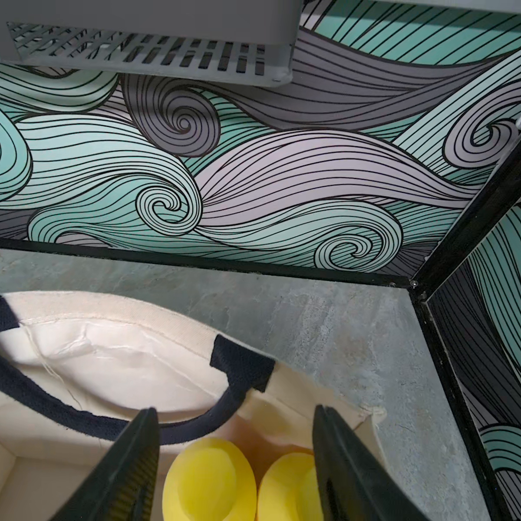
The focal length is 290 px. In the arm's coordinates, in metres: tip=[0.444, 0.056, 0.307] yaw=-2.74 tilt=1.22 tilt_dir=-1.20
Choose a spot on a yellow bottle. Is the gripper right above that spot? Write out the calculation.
Yellow bottle: pixel (209, 482)
Where the gripper would land: (220, 473)
Offset right in the picture ≈ -0.006 m
Offset up in the picture ≈ -0.003 m
Picture right, in the arm's axes = (cos(yaw), sin(yaw)) = (cos(-2.74), sin(-2.74)) = (-0.920, -0.391)
Picture up, in the arm's axes = (-sin(yaw), cos(yaw)) = (0.391, -0.920)
Move = offset right * picture right + offset up * picture up = -0.006 * (-0.920, -0.391) + (-0.003) * (0.391, -0.920) = (0.004, 0.005) m
Target = tip + move = (0.444, 0.056) + (0.004, 0.005) = (0.448, 0.061) m
Length of the move = sqrt(0.004^2 + 0.005^2) = 0.006 m
Lined up (within 0.02 m)? 0.006 < 0.02, so yes
